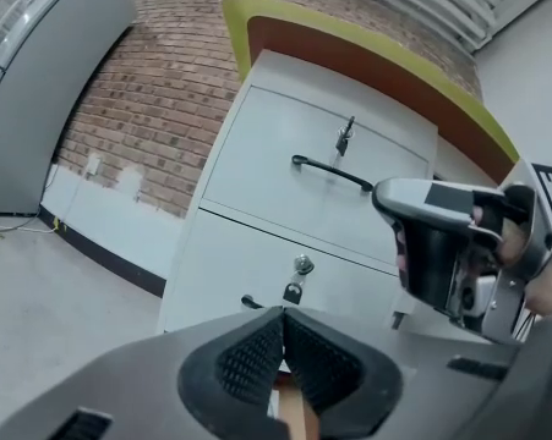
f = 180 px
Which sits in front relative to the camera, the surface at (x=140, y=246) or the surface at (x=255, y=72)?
the surface at (x=255, y=72)
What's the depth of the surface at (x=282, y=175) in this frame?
232mm
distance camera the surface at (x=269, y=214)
231mm
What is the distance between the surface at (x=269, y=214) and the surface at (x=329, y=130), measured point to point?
143mm
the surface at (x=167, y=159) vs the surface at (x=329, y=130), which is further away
the surface at (x=167, y=159)
